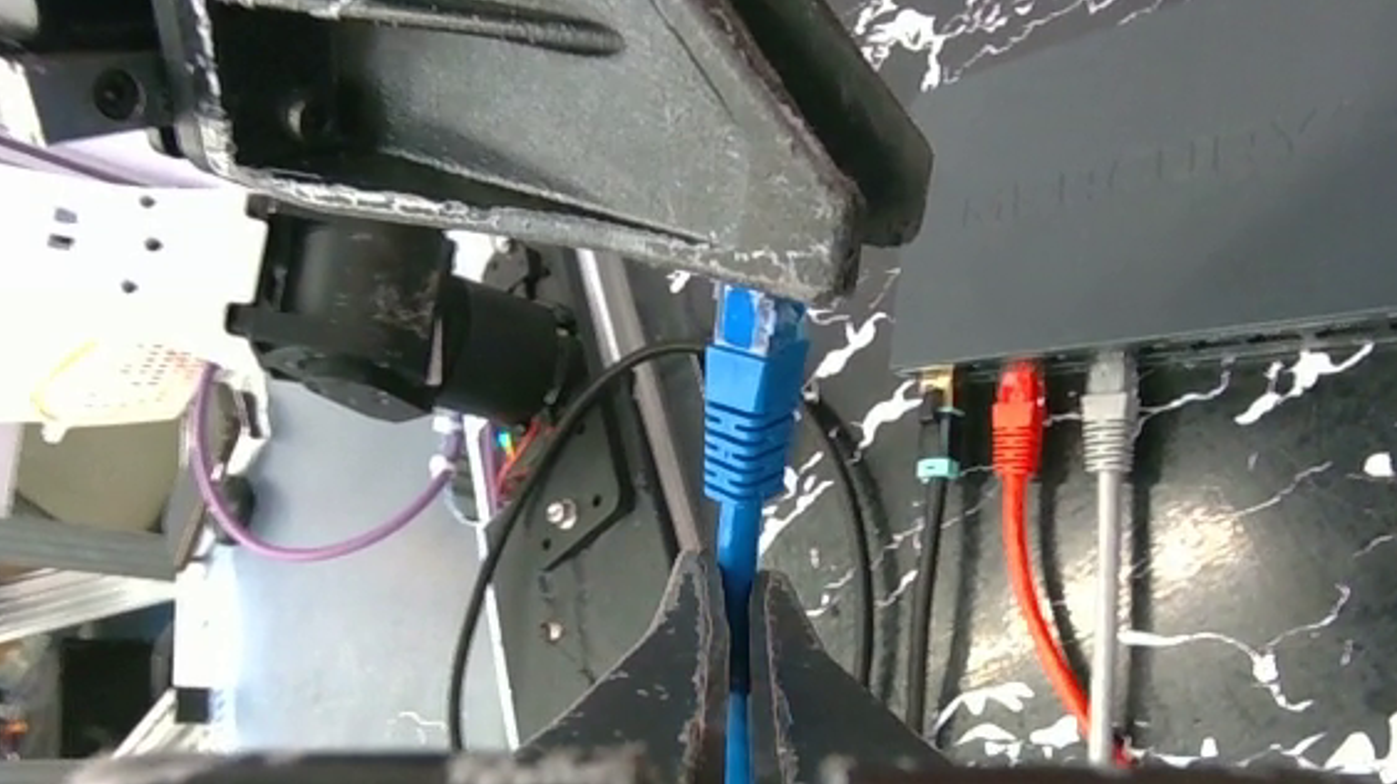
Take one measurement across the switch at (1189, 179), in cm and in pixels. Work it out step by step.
Real size ≈ 10.1 cm
Endpoints: (1173, 6), (1207, 361)
Apparent size = √((1207 - 1173)² + (361 - 6)²) = 357 px
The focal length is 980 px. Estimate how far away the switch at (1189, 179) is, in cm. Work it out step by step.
Distance = focal length · real size / apparent size = 980 · 10.1 / 357 = 27.7 cm
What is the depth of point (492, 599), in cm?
49.2
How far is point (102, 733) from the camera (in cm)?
258.2
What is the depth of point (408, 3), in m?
0.105
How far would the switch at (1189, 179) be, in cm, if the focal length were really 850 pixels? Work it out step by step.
Distance = focal length · real size / apparent size = 850 · 10.1 / 357 = 24.0 cm
